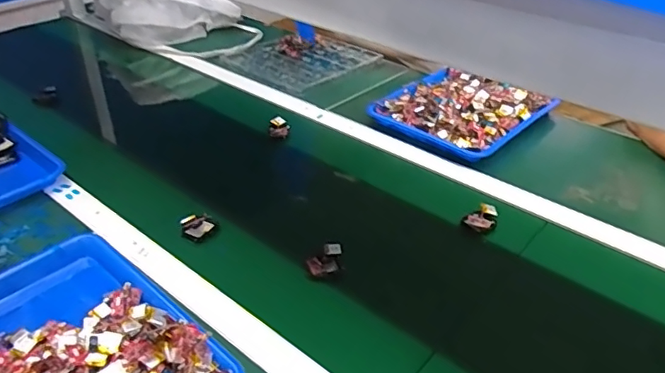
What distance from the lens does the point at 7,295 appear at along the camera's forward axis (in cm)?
63.5

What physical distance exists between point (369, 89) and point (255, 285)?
21.56 inches

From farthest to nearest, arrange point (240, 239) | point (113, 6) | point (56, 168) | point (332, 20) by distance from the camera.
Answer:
point (113, 6) → point (56, 168) → point (240, 239) → point (332, 20)

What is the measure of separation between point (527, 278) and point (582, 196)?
5.77 inches

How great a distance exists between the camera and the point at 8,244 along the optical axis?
2.339ft

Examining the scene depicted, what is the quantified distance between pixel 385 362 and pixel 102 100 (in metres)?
1.259

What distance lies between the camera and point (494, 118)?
0.927 metres

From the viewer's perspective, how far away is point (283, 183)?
183.9 cm

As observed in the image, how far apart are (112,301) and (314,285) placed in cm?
23.2

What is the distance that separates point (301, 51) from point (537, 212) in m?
0.662

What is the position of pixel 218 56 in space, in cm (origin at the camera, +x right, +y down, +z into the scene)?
(-24.9, -28.5, 118.1)

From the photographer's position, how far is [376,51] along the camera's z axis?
1221 mm

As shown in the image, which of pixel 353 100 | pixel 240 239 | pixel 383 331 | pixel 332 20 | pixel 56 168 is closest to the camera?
pixel 332 20

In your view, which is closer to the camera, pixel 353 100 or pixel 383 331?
pixel 383 331

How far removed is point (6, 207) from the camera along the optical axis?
0.759 metres

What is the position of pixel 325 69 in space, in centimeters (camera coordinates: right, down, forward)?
(-1.4, -24.7, 114.3)

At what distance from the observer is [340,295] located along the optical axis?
2.110 ft

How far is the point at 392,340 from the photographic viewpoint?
0.592 meters

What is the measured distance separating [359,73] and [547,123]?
0.388m

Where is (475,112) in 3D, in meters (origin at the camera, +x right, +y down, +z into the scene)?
(0.247, -0.127, 0.933)

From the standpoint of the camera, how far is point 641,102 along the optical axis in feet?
0.811

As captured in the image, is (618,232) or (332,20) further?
(618,232)
